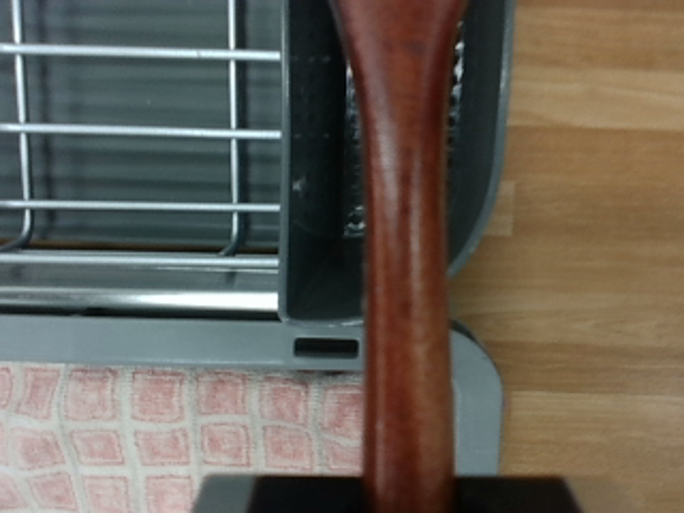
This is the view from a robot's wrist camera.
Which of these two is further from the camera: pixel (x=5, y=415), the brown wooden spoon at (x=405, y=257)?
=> Pixel (x=5, y=415) lies farther out.
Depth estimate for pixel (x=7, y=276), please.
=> Looks like 0.215 metres.
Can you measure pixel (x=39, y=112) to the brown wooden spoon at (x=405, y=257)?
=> About 0.242 metres apart.
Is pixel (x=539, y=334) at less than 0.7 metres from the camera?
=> Yes.
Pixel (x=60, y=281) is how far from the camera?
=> Somewhere near 0.212 metres.
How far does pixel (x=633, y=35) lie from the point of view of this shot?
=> Its depth is about 0.304 metres.
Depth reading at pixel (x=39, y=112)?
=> Close to 0.276 metres.
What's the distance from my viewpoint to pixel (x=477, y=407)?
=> Close to 0.209 metres.
